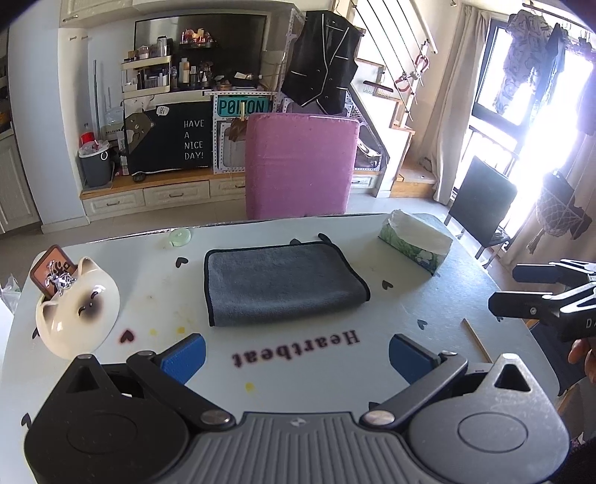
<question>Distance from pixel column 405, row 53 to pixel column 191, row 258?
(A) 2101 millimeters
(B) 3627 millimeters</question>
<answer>A</answer>
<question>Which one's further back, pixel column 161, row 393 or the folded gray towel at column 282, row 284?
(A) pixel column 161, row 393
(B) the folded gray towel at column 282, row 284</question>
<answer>B</answer>
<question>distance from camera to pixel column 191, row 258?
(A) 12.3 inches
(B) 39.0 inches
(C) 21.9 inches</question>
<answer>C</answer>
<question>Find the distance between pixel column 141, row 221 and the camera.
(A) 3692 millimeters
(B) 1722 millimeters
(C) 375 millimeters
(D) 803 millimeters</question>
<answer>B</answer>
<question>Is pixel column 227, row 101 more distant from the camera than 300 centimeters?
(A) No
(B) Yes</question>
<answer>A</answer>
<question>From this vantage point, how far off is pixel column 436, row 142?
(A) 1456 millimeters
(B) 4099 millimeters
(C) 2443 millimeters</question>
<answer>C</answer>
